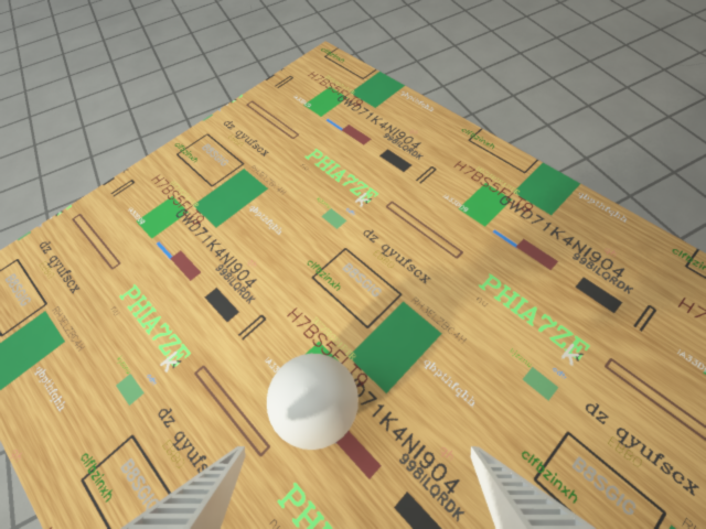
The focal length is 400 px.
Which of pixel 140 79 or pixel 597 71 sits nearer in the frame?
pixel 597 71

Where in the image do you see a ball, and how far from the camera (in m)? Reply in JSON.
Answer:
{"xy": [312, 401], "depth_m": 0.185}

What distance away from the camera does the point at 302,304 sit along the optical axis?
0.26 m

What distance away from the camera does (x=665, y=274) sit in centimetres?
25.3

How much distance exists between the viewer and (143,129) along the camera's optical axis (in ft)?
1.15

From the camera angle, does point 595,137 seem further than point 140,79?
No

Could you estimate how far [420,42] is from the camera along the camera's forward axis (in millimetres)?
387

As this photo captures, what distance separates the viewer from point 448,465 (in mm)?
209

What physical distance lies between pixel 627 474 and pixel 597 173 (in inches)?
7.86

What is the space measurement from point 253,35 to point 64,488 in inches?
15.94

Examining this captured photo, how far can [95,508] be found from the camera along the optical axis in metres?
0.21

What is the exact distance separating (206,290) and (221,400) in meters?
0.07

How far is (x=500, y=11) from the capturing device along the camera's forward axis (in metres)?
0.40

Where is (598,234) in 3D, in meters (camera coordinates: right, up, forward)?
(0.164, 0.020, 0.270)

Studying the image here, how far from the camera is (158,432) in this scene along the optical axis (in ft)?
0.74

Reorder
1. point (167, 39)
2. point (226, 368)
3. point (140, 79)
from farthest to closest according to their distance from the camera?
point (167, 39) → point (140, 79) → point (226, 368)

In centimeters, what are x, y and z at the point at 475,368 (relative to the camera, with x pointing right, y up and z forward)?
(7.1, -6.0, 23.2)

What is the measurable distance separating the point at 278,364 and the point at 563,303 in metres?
0.18
